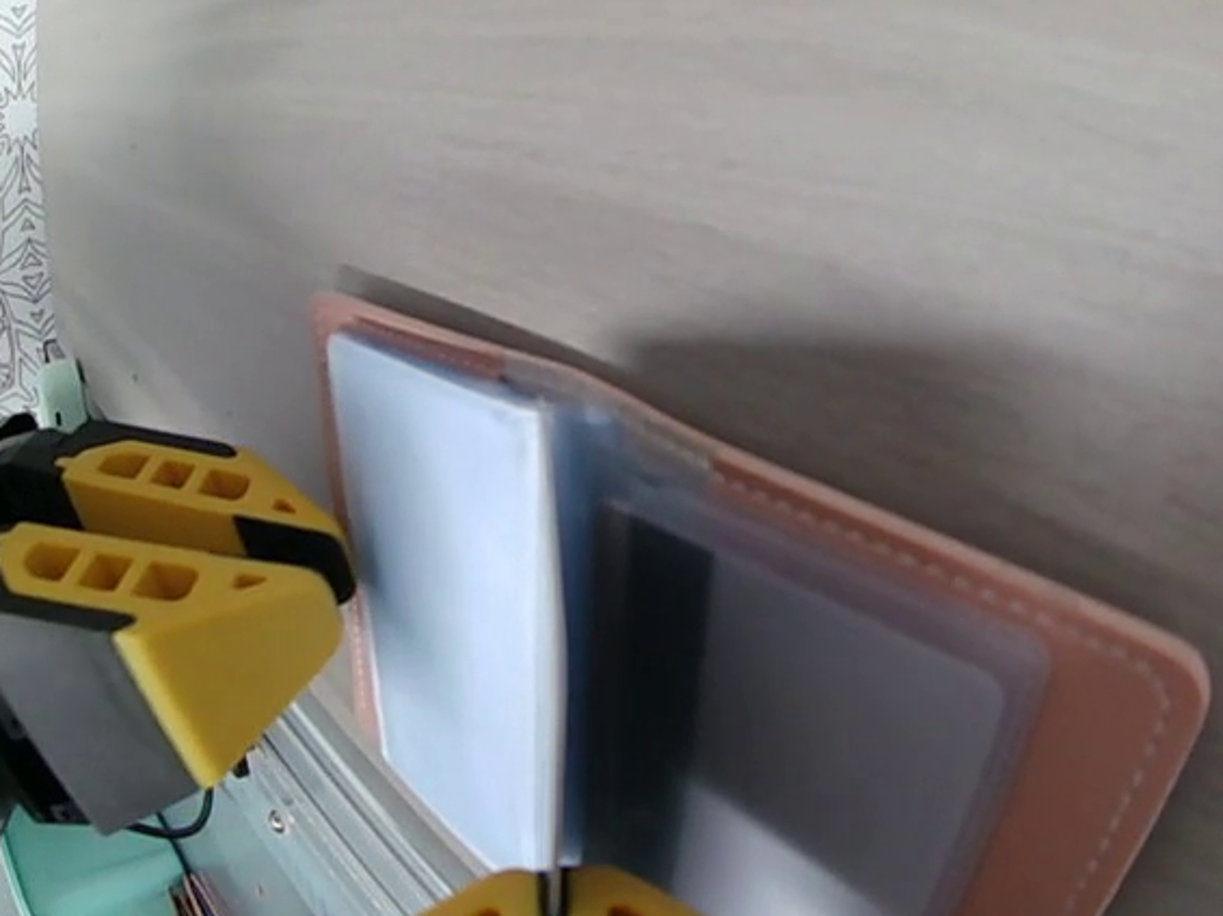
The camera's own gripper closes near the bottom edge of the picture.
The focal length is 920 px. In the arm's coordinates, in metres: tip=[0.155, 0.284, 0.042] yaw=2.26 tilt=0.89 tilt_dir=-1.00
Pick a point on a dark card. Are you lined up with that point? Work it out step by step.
Dark card: pixel (789, 724)
Going straight down, the gripper lands at: (735, 819)
Error right in the picture ≈ 0.005 m
Error up in the picture ≈ 0.018 m
Picture right, in the arm's axes = (cos(yaw), sin(yaw)) = (cos(2.26), sin(2.26)) = (-0.636, 0.772)
Picture up, in the arm's axes = (-sin(yaw), cos(yaw)) = (-0.772, -0.636)
Move = error right × picture right + error up × picture up = 0.005 × (-0.636, 0.772) + 0.018 × (-0.772, -0.636) = (-0.017, -0.008) m
Target = tip + move = (0.155, 0.284) + (-0.017, -0.008) = (0.138, 0.276) m
Length of the move = √((-0.017)² + (-0.008)²) = 0.019 m
Lined up (within 0.02 m)? 0.019 < 0.02, so yes
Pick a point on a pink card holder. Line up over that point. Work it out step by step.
Pink card holder: pixel (1113, 724)
Going straight down, the gripper lands at: (735, 819)
Error right in the picture ≈ 0.039 m
Error up in the picture ≈ 0.034 m
Picture right, in the arm's axes = (cos(yaw), sin(yaw)) = (cos(2.26), sin(2.26)) = (-0.636, 0.772)
Picture up, in the arm's axes = (-sin(yaw), cos(yaw)) = (-0.772, -0.636)
Move = error right × picture right + error up × picture up = 0.039 × (-0.636, 0.772) + 0.034 × (-0.772, -0.636) = (-0.051, 0.008) m
Target = tip + move = (0.155, 0.284) + (-0.051, 0.008) = (0.104, 0.292) m
Length of the move = √((-0.051)² + 0.008²) = 0.052 m
Lined up already (within 0.02 m)? 0.052 ≥ 0.02, so no
